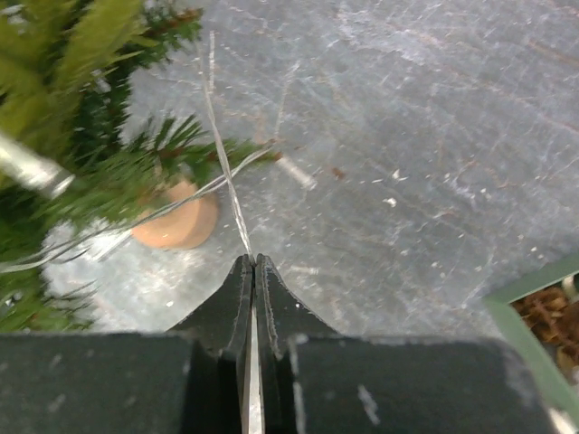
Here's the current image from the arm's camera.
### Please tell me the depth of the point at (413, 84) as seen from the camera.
0.36 m.

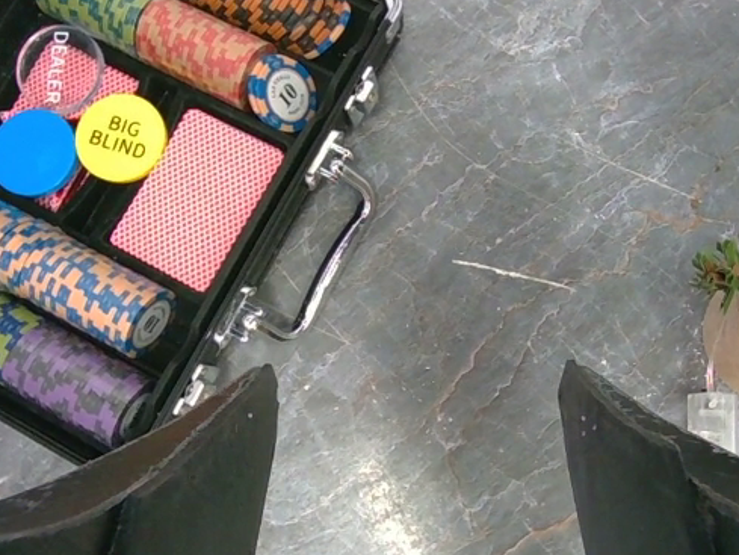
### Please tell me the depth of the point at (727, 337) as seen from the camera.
0.31 m.

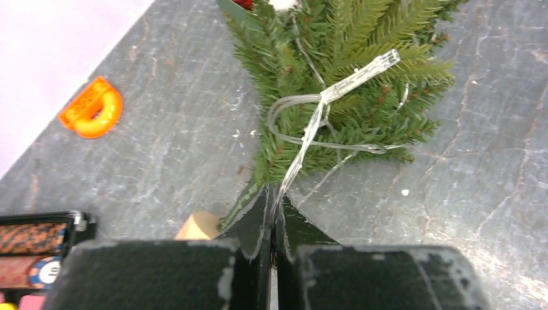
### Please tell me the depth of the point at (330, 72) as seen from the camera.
0.24 m.

